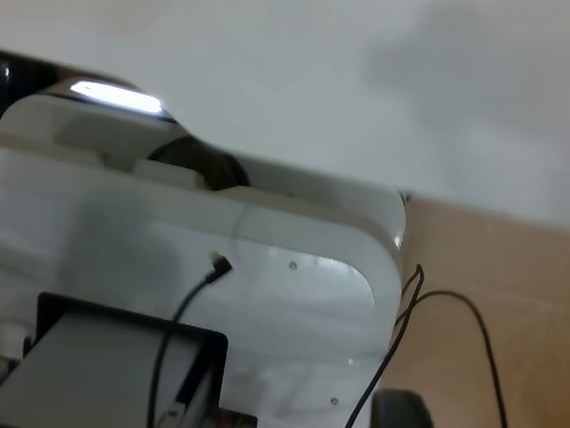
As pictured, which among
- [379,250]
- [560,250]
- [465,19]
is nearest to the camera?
[465,19]

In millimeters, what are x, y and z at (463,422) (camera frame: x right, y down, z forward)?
(231, 270, 1011)

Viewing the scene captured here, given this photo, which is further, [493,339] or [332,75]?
[493,339]

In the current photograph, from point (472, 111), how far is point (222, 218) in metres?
0.165

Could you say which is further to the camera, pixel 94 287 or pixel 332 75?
pixel 94 287

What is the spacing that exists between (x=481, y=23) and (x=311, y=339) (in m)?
0.233

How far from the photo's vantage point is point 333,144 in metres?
0.413

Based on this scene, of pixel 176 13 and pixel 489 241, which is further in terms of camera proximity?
pixel 489 241

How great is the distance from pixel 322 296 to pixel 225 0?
0.196 meters

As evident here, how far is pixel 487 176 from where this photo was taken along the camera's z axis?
0.406m

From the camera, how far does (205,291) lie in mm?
504

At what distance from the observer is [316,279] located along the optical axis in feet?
1.604

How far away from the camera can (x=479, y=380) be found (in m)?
0.991

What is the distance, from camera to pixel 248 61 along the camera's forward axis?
0.404 m

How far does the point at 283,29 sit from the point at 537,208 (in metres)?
0.160

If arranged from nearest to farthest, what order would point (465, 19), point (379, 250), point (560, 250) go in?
point (465, 19), point (379, 250), point (560, 250)

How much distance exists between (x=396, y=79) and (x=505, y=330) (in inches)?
25.47

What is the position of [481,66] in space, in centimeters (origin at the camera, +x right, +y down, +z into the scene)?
(9.6, -7.2, 38.6)

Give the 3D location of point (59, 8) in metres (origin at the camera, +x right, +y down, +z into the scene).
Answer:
(-0.119, -0.109, 0.411)

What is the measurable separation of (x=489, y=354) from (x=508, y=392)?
59 mm

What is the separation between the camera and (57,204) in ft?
1.600

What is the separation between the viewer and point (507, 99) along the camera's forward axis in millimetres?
390

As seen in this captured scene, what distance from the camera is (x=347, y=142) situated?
1.349 ft
